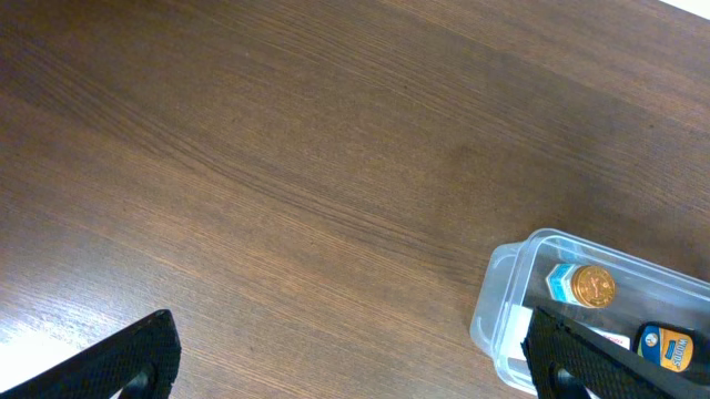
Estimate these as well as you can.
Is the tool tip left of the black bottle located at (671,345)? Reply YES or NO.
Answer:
YES
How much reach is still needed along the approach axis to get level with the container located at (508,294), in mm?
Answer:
About 165 mm
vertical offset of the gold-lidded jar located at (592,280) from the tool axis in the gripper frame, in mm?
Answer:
146 mm down
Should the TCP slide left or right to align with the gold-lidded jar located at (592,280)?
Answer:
Right
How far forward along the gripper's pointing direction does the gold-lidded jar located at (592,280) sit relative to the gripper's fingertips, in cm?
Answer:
About 20.1 cm
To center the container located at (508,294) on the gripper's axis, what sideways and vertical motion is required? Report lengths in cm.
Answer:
12.8 cm to the right / 13.1 cm down
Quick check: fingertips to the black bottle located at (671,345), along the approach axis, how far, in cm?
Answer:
About 18.9 cm
